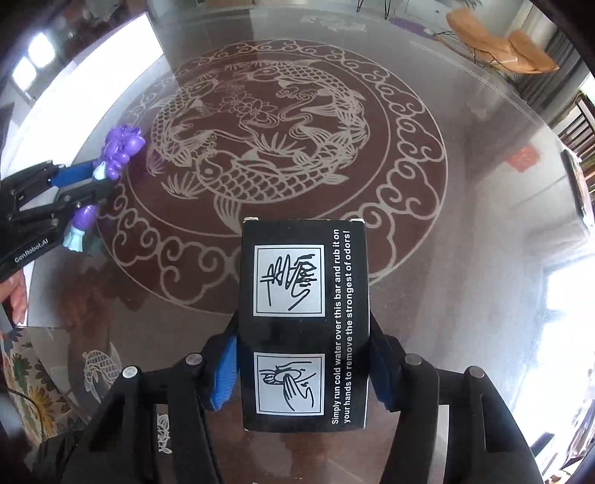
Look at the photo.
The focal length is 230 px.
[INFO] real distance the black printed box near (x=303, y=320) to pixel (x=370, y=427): 11.1 cm
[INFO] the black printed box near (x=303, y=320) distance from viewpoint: 10.4 cm
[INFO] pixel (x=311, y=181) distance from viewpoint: 16.9 cm
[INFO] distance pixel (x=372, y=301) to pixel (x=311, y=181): 9.8 cm
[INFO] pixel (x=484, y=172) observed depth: 17.5 cm
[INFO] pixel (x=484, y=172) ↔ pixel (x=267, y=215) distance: 23.0 cm
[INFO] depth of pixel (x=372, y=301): 14.9 cm
